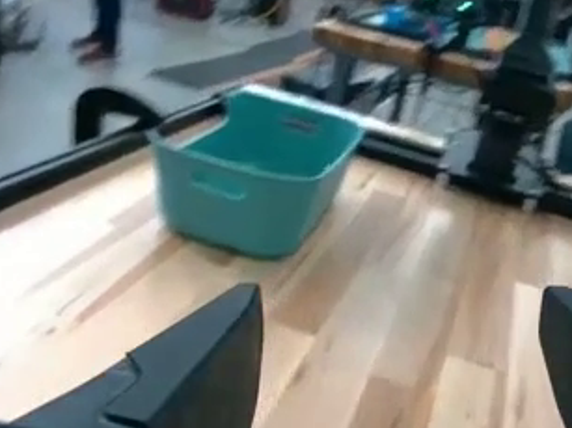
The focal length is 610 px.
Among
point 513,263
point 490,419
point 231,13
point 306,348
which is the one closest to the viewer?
point 490,419

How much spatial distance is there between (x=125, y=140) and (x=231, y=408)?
0.585 metres

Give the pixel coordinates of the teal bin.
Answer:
(259, 168)

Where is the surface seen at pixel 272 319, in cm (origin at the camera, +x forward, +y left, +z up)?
(42.7, 0.8, -7.3)

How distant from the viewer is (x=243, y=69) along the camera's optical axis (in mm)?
4251

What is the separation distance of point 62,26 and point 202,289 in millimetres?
4329

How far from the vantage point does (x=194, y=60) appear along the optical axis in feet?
14.042

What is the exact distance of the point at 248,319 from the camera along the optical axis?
0.310 feet

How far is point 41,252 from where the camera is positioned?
46.1 cm

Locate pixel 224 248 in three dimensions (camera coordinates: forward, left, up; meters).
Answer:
(0.503, 0.048, -0.028)

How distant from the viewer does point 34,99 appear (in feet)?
10.377

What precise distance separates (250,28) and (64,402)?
5.497 metres

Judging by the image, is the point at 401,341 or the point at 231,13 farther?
the point at 231,13

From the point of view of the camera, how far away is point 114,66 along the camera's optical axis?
12.685ft

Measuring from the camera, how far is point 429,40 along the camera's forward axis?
5.542 feet

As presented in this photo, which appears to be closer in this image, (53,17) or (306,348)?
(306,348)

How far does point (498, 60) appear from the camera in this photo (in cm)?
64.6

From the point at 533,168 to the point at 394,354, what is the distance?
39.2 centimetres
